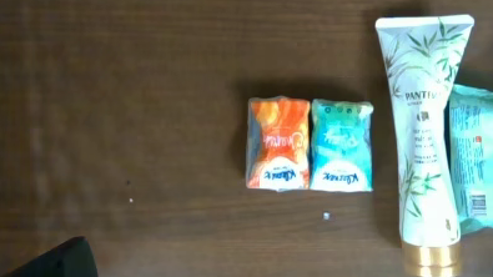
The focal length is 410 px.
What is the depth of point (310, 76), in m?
0.36
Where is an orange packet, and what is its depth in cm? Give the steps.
Pixel: (278, 171)
Edge pixels: (277, 190), (279, 97)
Size in the image = √((279 − 277)² + (190 − 97)²) = 93 px
Physical size ≈ 7.5 cm
Distance = focal length × physical size ÷ size in the image = 410 × 7.5 ÷ 93 = 33.1 cm
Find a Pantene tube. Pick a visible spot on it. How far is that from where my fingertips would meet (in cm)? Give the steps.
Where the fingertips would meet: at (294, 257), depth ≈ 9.5 cm
Pantene tube: at (423, 40), depth ≈ 32.2 cm
Forward = object depth − fingertip depth = 32.2 − 9.5 = 22.7 cm
Right of the fingertips ≈ 10.0 cm
Down from the fingertips ≈ -9.3 cm
Total distance = √(forward² + right² + down²) = √(22.7² + 10.0² + (-9.3)²) = 26.5 cm
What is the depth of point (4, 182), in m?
0.35
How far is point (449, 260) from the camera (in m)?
0.32
